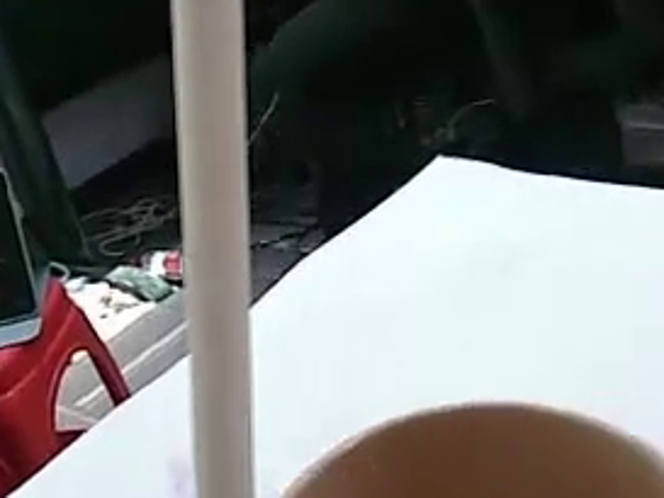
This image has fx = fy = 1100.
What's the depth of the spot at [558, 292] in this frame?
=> About 52.2 centimetres from the camera.
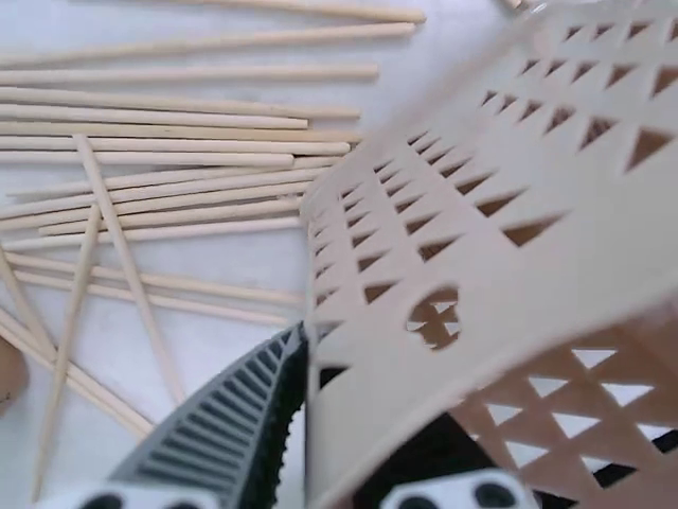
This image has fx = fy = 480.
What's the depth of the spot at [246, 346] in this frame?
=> About 24.0 centimetres from the camera.
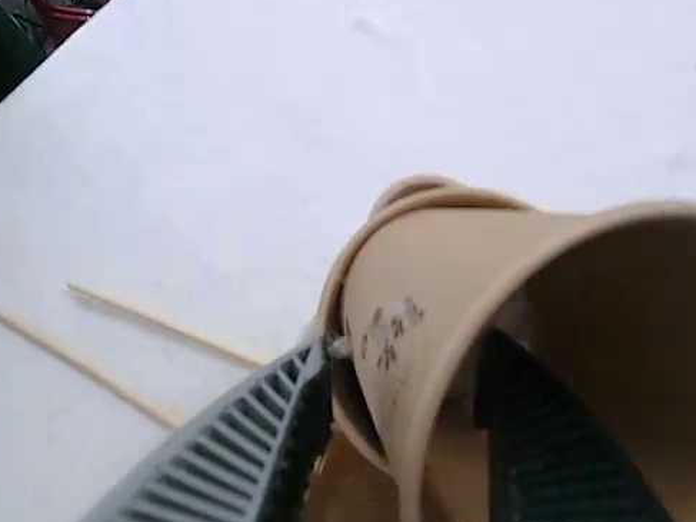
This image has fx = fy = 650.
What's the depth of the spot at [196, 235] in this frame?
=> About 33.4 centimetres from the camera.
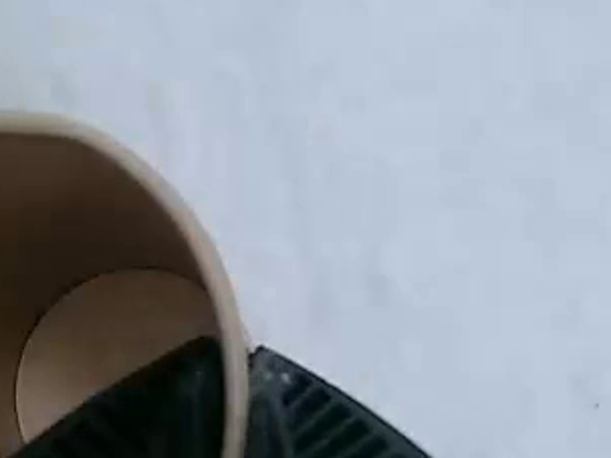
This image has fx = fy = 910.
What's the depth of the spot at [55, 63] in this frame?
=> About 23.9 centimetres from the camera.
